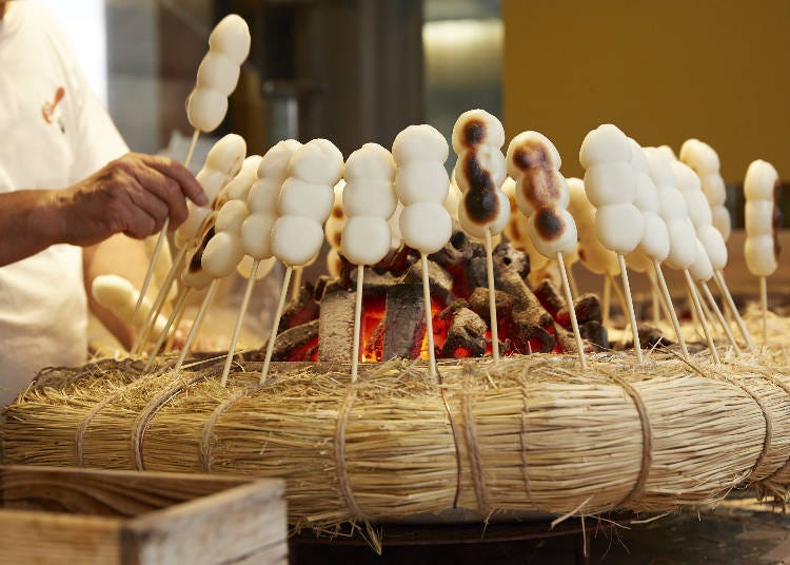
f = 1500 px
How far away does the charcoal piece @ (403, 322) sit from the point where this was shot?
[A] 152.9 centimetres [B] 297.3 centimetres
[A]
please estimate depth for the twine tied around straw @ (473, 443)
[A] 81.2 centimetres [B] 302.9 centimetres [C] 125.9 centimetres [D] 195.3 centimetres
[C]
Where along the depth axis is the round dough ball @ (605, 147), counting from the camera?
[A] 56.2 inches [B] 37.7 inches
[A]
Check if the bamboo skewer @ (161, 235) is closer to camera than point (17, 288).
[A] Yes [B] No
[A]
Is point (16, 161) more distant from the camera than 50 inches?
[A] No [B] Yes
[B]
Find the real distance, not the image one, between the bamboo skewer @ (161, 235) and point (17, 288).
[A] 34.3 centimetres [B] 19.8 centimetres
[A]
